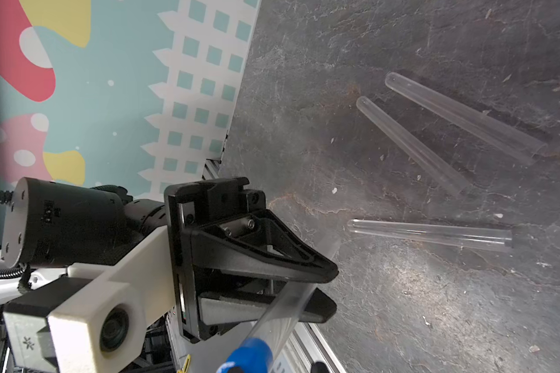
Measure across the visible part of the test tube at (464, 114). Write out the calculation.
Physical span ≈ 14.5 cm
Edges: (390, 72), (535, 154)
Apparent span = √((535 - 390)² + (154 - 72)²) = 167 px
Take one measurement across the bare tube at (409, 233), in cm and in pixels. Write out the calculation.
Physical span ≈ 14.4 cm
Edges: (349, 229), (511, 241)
Apparent span = √((511 - 349)² + (241 - 229)²) = 162 px
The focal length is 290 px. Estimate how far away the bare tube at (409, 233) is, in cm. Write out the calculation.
Distance = focal length · physical span / apparent span = 290 · 14.4 / 162 = 25.8 cm
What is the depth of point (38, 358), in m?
0.13
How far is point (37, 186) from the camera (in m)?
0.19
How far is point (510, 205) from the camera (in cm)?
21.4
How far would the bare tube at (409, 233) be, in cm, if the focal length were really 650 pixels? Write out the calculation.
Distance = focal length · physical span / apparent span = 650 · 14.4 / 162 = 57.8 cm
